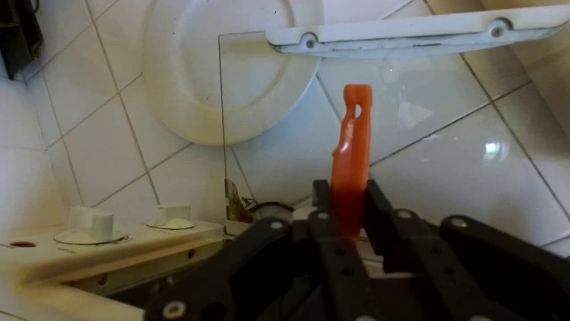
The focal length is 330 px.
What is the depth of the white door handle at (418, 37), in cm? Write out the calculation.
Actual size ≈ 2.5 cm
Edges: (417, 17), (420, 55)
Size in the image = √((420 - 417)² + (55 - 17)²) = 38 px
Depth = focal length × actual size / size in the image = 330 × 2.5 / 38 = 21.7 cm
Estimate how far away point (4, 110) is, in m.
0.429
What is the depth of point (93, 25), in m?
0.434
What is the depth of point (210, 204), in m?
0.349
